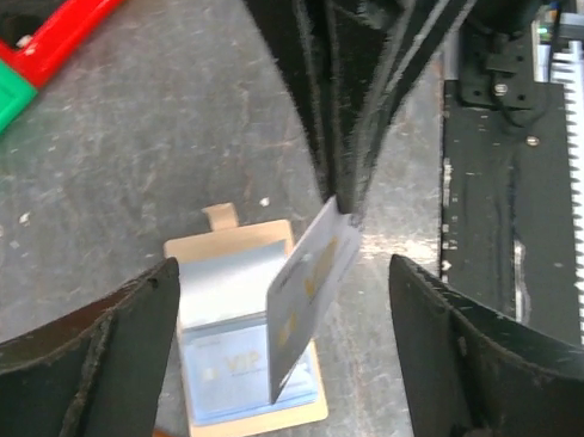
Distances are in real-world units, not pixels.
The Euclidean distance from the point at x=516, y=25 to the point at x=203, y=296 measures 35.6 cm.
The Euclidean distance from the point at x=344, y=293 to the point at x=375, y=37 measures 30.5 cm.
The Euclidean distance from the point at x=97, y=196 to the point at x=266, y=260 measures 15.6 cm.
